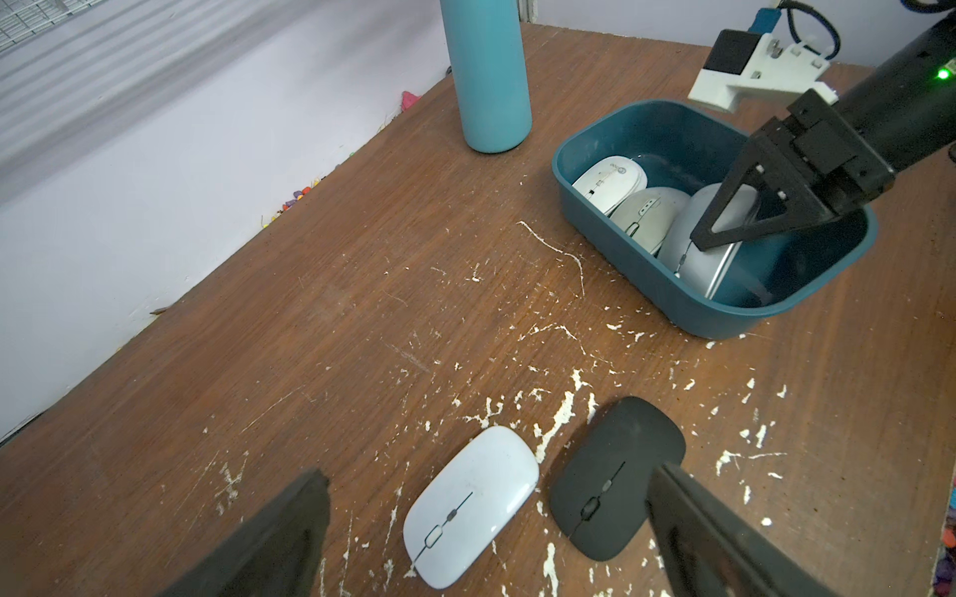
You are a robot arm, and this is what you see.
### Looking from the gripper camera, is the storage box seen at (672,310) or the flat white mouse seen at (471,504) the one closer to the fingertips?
the flat white mouse

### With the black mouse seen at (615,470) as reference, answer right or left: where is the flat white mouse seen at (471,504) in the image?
left

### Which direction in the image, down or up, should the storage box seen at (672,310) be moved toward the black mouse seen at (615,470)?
down

